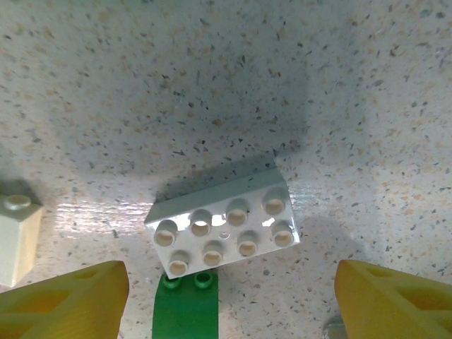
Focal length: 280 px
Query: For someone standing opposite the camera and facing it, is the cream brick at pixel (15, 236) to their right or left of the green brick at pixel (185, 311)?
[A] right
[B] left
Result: [A] right
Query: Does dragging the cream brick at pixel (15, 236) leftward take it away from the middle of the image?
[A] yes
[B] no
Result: [A] yes
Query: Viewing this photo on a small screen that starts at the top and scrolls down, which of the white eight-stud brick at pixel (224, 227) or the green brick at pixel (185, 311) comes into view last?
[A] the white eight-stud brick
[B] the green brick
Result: [B] the green brick
